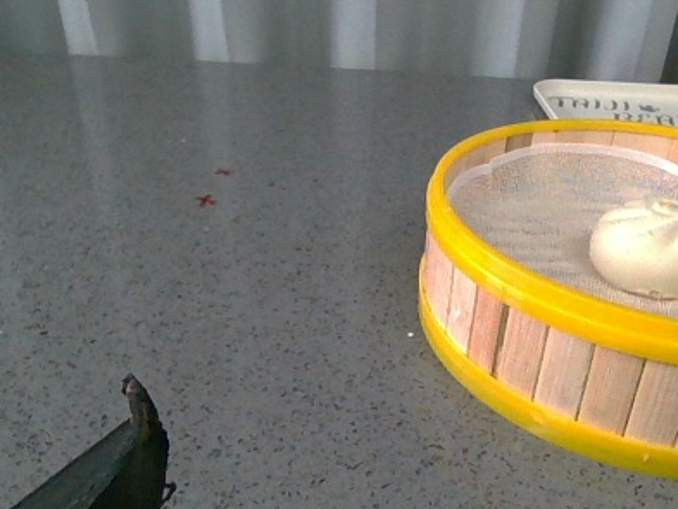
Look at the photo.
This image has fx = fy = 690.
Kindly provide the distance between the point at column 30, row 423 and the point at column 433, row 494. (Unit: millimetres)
It's about 158 millimetres.

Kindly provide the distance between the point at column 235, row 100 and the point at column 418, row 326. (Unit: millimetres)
It's about 392 millimetres.

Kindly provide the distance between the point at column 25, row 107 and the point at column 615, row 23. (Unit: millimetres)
It's about 574 millimetres.

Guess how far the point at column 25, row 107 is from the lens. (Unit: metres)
It's 0.624 metres away.

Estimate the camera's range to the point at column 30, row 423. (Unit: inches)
Roughly 10.7 inches.

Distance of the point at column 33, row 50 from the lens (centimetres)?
79.5 centimetres, roughly.

